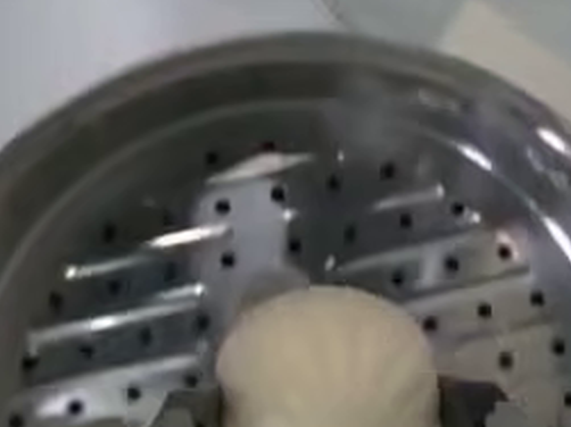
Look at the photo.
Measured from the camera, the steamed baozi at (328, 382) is 222 mm away.
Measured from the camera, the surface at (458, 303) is 328 mm away.
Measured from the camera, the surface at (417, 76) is 271 mm away.
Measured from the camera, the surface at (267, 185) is 332 mm away.
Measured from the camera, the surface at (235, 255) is 328 mm away.
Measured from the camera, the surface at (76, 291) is 323 mm away.
